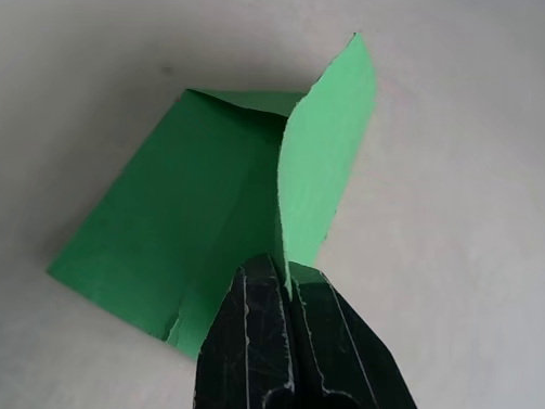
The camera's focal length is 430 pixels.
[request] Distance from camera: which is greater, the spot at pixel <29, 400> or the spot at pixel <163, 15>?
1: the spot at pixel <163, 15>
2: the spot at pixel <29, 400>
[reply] 1
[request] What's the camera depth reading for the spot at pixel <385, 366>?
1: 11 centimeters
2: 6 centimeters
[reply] 2
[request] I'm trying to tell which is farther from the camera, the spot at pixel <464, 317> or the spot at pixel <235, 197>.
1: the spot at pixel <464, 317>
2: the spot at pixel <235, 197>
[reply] 1
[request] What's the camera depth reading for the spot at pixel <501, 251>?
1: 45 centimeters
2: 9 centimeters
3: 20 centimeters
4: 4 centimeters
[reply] 3
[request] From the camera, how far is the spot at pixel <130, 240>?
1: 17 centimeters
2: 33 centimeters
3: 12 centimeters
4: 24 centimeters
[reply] 3
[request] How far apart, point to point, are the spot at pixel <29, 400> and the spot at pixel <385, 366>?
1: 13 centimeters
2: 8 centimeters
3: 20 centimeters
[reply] 2
